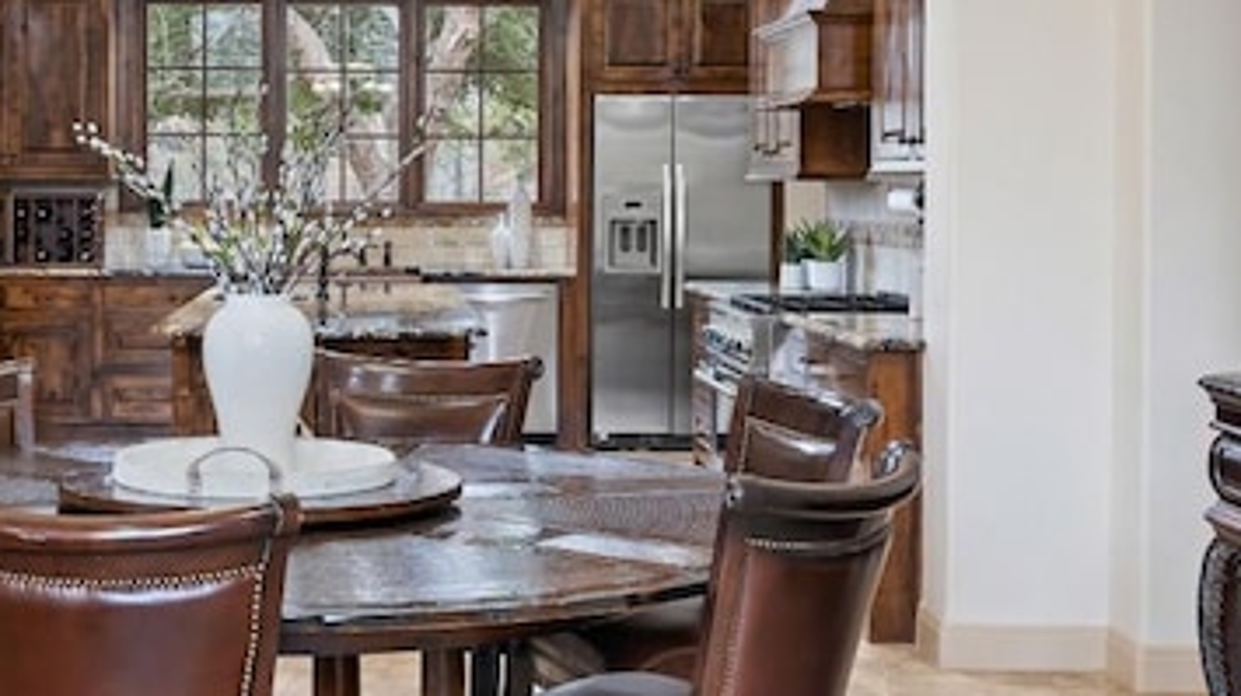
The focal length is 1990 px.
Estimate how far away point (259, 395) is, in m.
3.346
